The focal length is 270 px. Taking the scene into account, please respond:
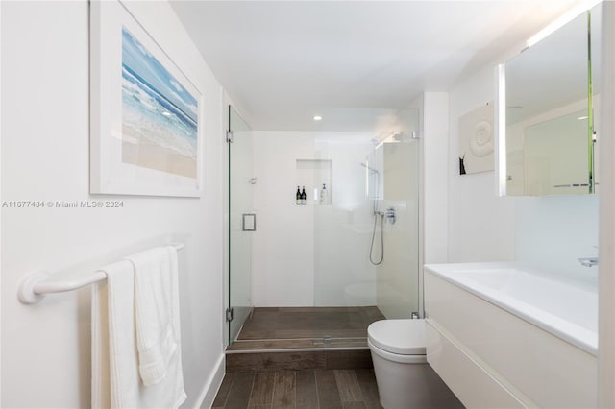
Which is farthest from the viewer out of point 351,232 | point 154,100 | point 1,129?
point 351,232

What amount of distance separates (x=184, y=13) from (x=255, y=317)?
8.51 ft

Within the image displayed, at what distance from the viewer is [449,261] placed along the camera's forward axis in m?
2.19

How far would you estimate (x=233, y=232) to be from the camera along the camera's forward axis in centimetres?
240

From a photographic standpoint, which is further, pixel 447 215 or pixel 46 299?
pixel 447 215

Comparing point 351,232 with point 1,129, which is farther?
point 351,232

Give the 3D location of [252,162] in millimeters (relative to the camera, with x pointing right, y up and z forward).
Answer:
(-636, 481, 3062)

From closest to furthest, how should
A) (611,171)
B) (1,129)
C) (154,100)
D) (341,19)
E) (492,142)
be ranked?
(611,171)
(1,129)
(154,100)
(341,19)
(492,142)

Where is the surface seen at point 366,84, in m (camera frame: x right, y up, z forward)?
(0.44, 0.90, 1.98)

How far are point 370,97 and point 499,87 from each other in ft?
3.18

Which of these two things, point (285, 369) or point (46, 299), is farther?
point (285, 369)

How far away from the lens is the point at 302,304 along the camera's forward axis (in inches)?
115

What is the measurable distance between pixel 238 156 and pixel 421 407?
2327mm

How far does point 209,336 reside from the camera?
1800 mm

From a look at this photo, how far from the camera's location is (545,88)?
1260 millimetres

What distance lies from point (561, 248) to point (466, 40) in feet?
3.84

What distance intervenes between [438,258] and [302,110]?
1782mm

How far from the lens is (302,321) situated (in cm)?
262

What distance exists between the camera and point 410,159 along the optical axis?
2.36m

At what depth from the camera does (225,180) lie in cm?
217

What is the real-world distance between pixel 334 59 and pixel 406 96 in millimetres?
906

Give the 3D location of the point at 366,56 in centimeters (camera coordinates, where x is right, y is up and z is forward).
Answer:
(35, 89, 160)

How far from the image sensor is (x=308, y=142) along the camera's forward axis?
9.92 ft
